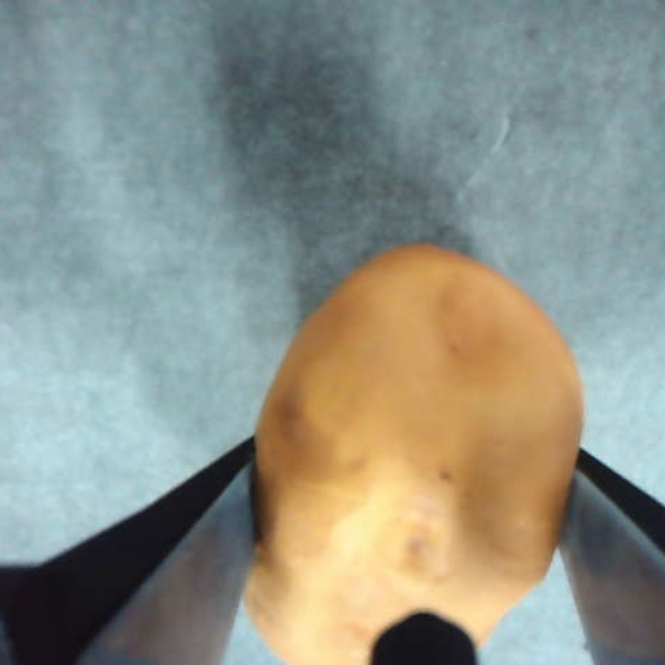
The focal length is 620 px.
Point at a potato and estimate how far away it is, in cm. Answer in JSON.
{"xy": [421, 419], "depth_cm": 9.5}
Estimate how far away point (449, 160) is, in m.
0.132
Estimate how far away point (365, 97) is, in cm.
12.5
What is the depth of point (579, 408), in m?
0.111
